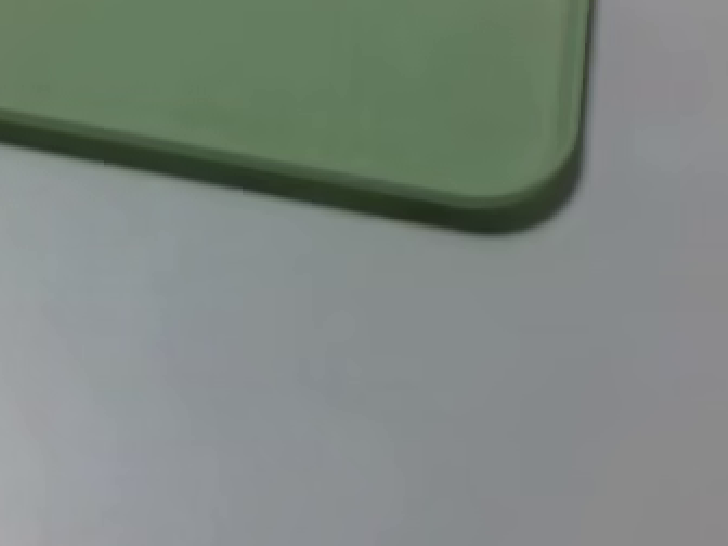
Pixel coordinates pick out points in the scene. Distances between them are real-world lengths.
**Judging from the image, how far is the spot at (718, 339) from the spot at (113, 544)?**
18.4 cm

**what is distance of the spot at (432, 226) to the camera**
40.8 cm

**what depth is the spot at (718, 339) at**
40.1 cm

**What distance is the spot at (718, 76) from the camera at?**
44.5 cm

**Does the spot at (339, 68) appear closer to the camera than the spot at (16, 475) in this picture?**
No

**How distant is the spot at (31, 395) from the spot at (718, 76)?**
24.4 cm

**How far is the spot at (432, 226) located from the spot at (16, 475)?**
14.4 cm

